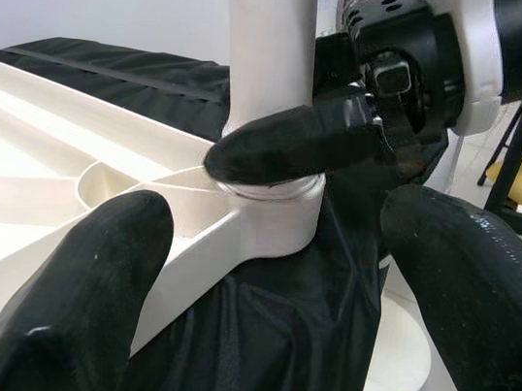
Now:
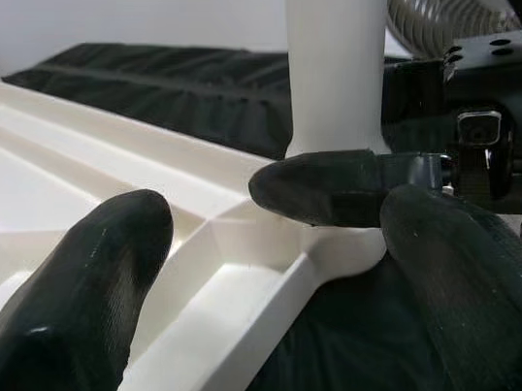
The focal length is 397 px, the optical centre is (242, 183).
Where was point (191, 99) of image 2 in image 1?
[154, 94]
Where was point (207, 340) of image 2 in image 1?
hidden
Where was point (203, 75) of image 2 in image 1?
[170, 76]
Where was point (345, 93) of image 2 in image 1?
[277, 67]
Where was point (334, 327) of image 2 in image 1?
[246, 282]
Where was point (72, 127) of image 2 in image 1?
[32, 99]
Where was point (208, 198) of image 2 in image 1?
[152, 172]
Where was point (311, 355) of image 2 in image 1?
[221, 302]
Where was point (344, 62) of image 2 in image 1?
[278, 38]
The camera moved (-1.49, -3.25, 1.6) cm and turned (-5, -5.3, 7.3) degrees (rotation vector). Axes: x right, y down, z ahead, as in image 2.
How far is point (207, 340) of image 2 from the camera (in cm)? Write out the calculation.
Match in image 1: hidden, so can't triangulate
Depth by eye ≈ 16.4 cm
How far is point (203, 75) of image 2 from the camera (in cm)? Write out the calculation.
Match in image 1: (170, 76)
Lens distortion: small
Corrected for the turn = (170, 76) rotated by (5, 5.3, -7.3) degrees = (191, 48)
Shift in y = 48 − 75 = -27 px
Pixels from centre = 48 − 183 = -135 px
Depth = (focal length × move down − pixels from centre × move ahead) / shift = (397 × (-3.25) − (-135) × 1.6) / (-27) = (-1290.25 − (-216)) / (-27) = -1074.25 / (-27) = 39.8 cm
